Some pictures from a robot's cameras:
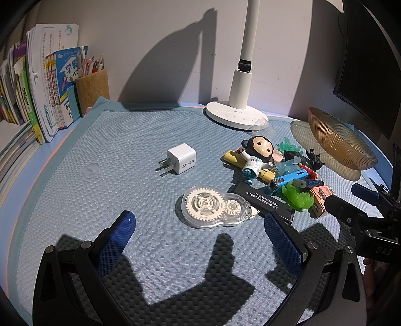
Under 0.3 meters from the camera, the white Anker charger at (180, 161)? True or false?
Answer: True.
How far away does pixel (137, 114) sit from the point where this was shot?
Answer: 0.313 meters.
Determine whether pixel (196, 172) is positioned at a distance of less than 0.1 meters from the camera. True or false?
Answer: False.
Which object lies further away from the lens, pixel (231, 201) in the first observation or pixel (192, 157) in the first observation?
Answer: Pixel (192, 157) in the first observation.
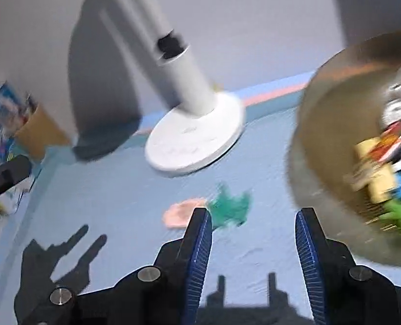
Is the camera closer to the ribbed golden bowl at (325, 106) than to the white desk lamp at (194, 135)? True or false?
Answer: True.
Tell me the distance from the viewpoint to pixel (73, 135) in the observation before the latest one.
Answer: 0.235 meters.
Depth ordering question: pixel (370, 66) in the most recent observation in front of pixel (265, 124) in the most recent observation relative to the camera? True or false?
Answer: True.
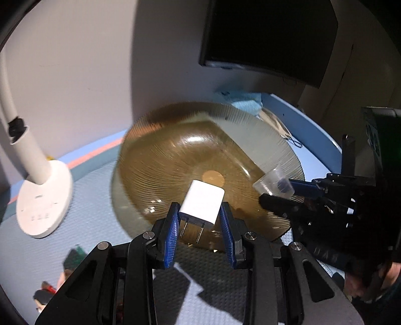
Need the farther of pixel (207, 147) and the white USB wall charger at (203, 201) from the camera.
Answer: Pixel (207, 147).
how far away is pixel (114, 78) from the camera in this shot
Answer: 0.216 meters.
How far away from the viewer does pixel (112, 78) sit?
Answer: 0.213 meters.
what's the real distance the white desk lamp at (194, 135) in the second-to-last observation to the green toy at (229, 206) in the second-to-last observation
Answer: 0.135 meters.
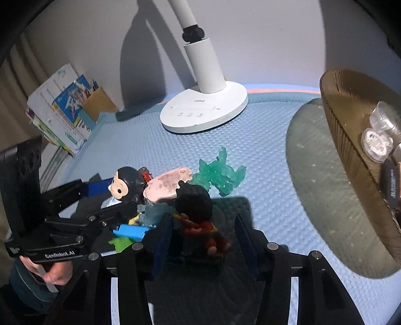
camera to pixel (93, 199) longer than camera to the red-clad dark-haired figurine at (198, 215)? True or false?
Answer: True.
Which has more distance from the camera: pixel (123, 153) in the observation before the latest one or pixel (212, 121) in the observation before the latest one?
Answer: Pixel (212, 121) in the observation before the latest one.
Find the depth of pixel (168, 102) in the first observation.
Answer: 0.411 meters.
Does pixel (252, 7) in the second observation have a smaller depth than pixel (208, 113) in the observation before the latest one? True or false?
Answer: False.
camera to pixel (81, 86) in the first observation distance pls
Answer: 0.265 meters.
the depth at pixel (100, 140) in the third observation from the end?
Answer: 0.577 meters.
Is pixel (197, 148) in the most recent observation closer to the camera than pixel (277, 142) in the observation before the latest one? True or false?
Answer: True.
